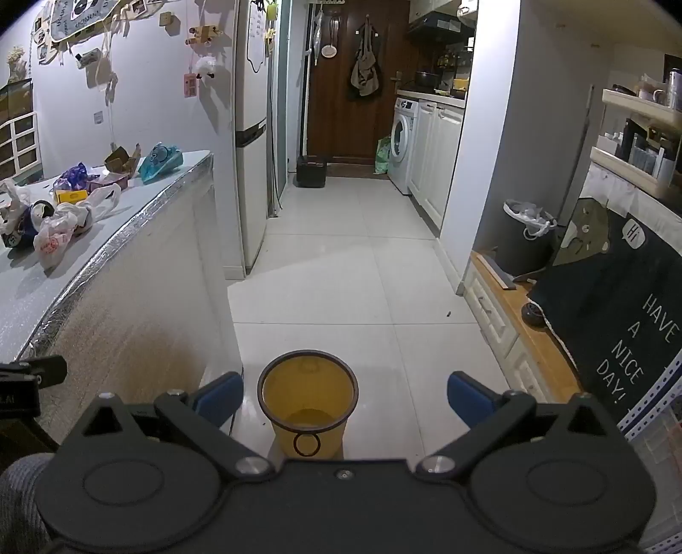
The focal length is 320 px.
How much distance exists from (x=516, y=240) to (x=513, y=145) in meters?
0.39

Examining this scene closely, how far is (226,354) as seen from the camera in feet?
2.63

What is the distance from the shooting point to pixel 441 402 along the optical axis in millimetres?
1020

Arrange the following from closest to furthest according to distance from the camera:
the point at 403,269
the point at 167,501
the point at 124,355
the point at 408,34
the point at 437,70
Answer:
the point at 167,501, the point at 124,355, the point at 403,269, the point at 408,34, the point at 437,70

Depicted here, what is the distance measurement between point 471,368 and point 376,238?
1039 millimetres

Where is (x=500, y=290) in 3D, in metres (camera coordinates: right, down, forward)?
(0.595, -0.019, 1.148)

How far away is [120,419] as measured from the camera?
0.199 ft

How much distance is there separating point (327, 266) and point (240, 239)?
0.47m

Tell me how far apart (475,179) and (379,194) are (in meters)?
1.35

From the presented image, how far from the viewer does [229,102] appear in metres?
0.98

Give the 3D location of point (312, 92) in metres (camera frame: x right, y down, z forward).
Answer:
(-0.357, -1.971, 2.614)

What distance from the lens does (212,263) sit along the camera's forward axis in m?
0.69

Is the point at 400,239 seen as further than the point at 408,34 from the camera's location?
No

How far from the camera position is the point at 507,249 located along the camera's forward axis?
1201 mm

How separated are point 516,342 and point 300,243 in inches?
49.75

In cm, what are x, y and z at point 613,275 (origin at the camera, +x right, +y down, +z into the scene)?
(74.0, -5.7, 65.7)

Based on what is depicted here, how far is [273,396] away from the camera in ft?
2.65

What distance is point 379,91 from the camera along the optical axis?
2.67 m

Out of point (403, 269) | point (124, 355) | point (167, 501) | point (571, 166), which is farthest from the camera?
point (403, 269)

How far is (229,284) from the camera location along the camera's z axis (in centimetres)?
144.3

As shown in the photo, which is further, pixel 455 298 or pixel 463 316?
pixel 455 298

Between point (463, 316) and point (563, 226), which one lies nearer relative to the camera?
point (563, 226)

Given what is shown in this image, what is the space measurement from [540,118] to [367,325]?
1.14 metres
